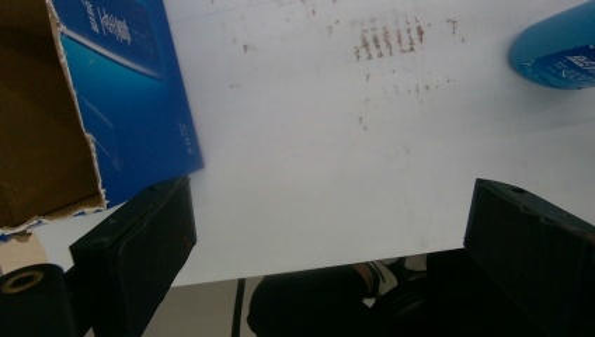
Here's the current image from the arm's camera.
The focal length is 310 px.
The distance between the lens and the box @ x=126, y=90 is 225mm.
The distance between the lens and the bottle @ x=555, y=56 is 258mm.
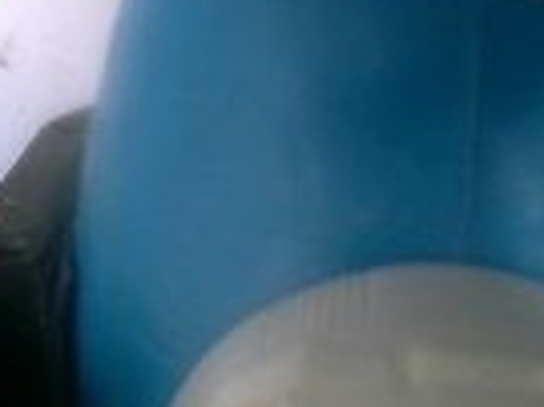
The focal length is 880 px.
The distance between the lens and the spot at pixel x=276, y=340 is 62mm.
The distance between the lens and the spot at pixel x=485, y=227 is 66mm.
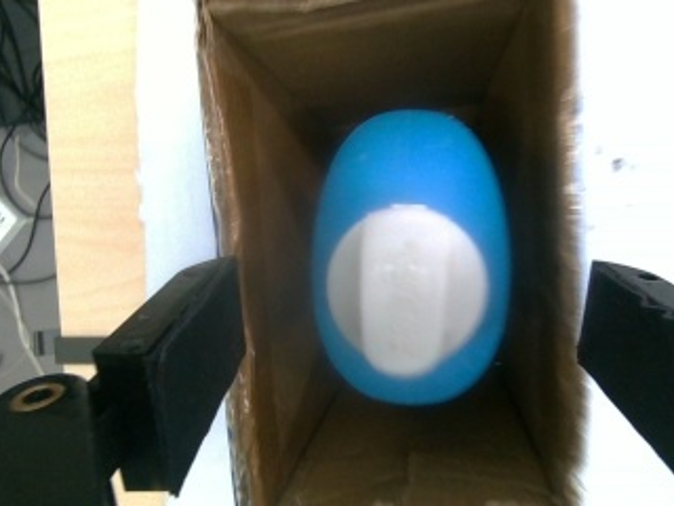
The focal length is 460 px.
The distance between the lens and the cardboard box @ x=266, y=317 is 154mm.
The distance between the lens and the spot at pixel x=375, y=43 is 157mm.
